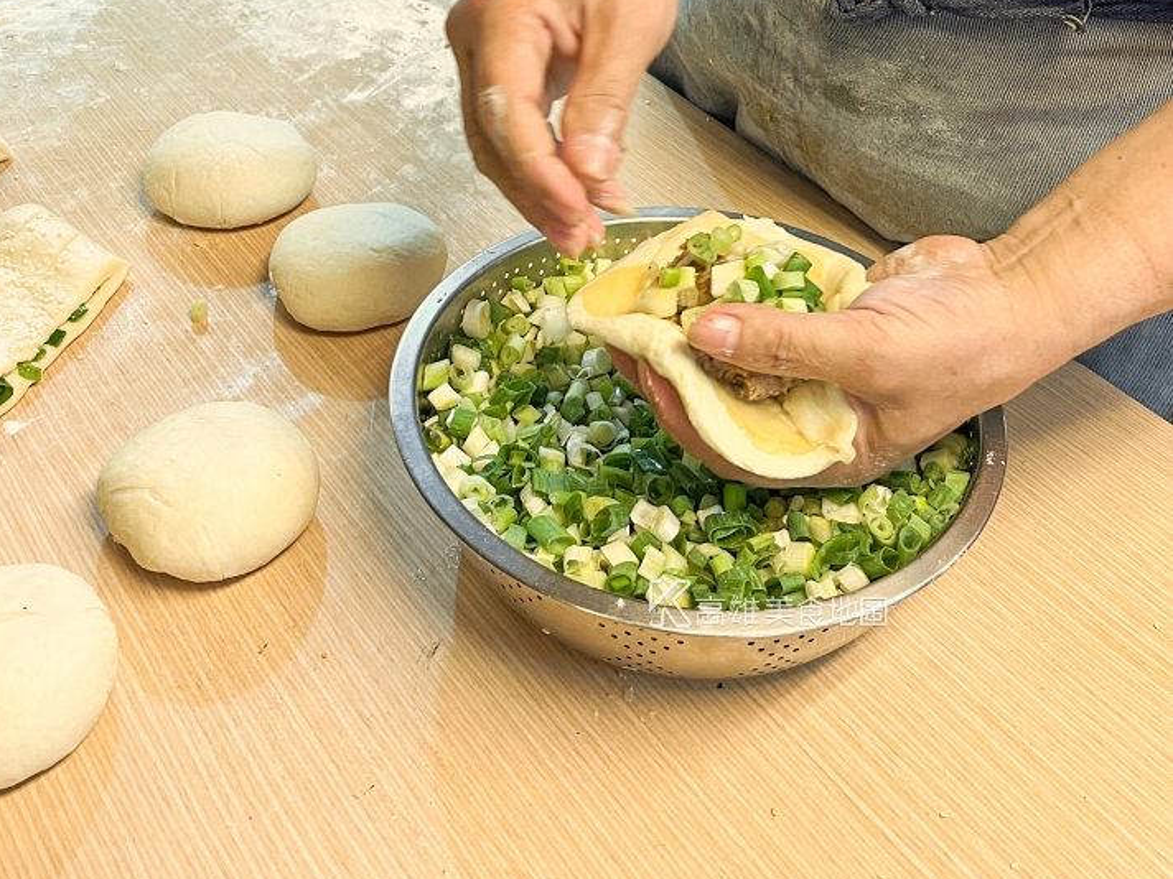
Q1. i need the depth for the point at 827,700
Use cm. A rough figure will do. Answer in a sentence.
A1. Relative to the camera, the point at 827,700 sits at a depth of 73 cm.

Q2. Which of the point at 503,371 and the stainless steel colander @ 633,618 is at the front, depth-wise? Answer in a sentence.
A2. For the point at 503,371 versus the stainless steel colander @ 633,618, closer to the camera is the stainless steel colander @ 633,618.

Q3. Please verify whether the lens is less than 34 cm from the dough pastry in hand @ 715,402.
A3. No

